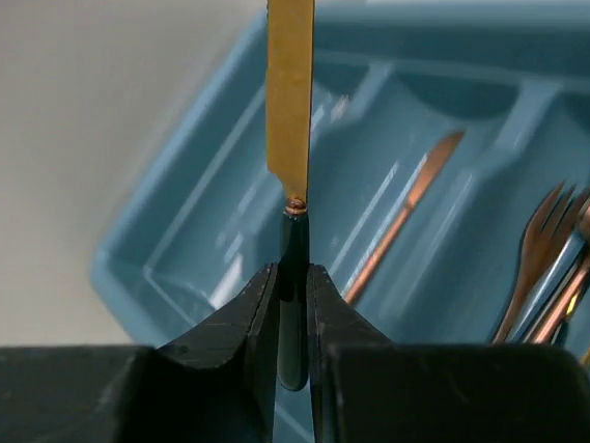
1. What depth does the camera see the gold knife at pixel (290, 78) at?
11.8 cm.
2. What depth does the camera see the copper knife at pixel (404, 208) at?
28.7 cm.
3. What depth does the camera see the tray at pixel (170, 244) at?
34.7 cm.
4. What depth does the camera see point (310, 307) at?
10.3 cm.
